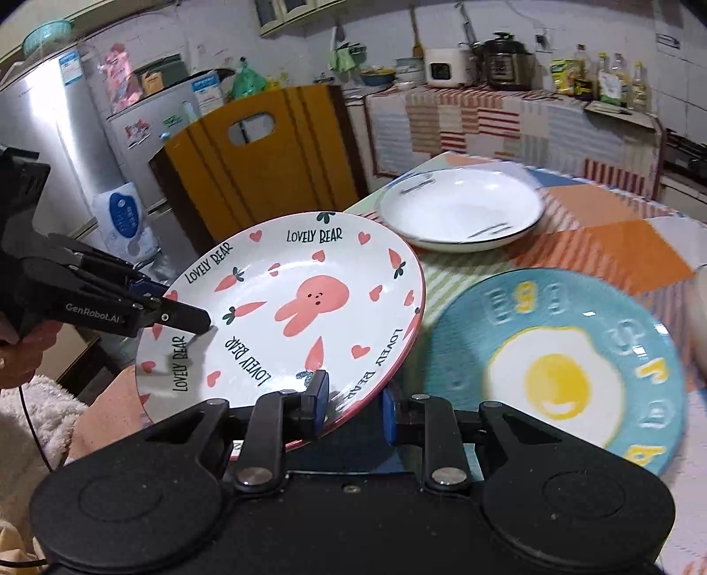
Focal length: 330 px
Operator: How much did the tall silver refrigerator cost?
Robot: I can't tell the refrigerator's price from this photo.
Operator: Measured from the camera, is the plain white deep plate located at 462,210 farther than the surface at 204,392? Reply YES or NO.
Robot: YES
Operator: If I'm looking through this camera, how far away is the surface at 489,442?
Robot: approximately 76 mm
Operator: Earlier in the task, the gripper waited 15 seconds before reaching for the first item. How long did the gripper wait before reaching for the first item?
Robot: It waited 15 seconds.
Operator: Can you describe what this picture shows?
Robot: In a home kitchen, a black gripper holds up a white plate with a pink rabbit design over a table with a patchwork cloth, where a blue fried-egg plate and a white dish also sit.
Operator: Say whether the blue fried-egg plate located at 574,362 sits closer to the lens than the surface at 444,56 does. Reply YES or NO.
Robot: YES
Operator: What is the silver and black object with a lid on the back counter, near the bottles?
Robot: An electric pressure cooker
